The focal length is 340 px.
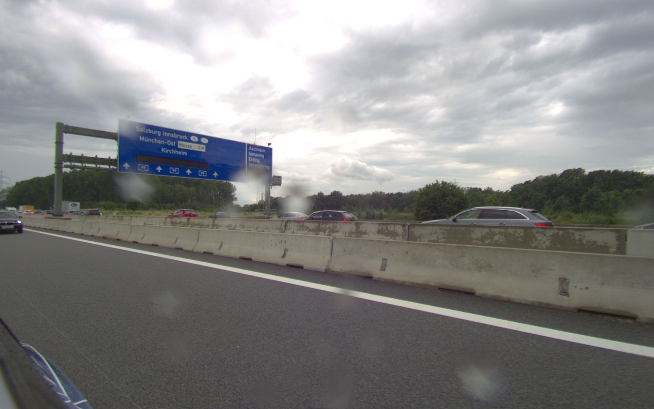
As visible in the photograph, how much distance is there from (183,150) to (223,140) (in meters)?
6.03

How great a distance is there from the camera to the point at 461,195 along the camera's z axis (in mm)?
54925

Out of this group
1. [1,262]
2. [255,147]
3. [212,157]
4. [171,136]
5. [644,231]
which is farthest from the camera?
[255,147]

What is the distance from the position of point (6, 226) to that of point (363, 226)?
84.6 ft

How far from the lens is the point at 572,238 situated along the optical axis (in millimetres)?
8402

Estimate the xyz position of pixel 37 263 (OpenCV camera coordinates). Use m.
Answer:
(-8.03, 1.65, 9.58)

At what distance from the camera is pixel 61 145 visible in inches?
1346

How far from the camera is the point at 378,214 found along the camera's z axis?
7959cm

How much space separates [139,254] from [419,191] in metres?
52.2

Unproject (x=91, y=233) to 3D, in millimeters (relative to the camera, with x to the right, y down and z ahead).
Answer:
(-13046, 1676, 19217)

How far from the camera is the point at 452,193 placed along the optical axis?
2207 inches

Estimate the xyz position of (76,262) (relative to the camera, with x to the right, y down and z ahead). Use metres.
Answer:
(-6.90, 1.63, 9.53)

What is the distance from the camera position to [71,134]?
3489 cm

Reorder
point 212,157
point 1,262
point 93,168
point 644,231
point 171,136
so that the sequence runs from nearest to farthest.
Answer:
point 644,231 → point 1,262 → point 93,168 → point 171,136 → point 212,157

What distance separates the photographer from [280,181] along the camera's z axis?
5383 cm

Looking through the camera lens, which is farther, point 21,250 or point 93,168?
point 93,168

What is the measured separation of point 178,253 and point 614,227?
12.2 metres

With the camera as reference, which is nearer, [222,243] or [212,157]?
[222,243]

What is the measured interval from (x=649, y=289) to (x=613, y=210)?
244ft

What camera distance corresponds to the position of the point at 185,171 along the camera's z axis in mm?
42279

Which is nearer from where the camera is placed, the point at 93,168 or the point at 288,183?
the point at 93,168

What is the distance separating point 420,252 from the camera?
21.1 feet

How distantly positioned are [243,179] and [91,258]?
38974mm
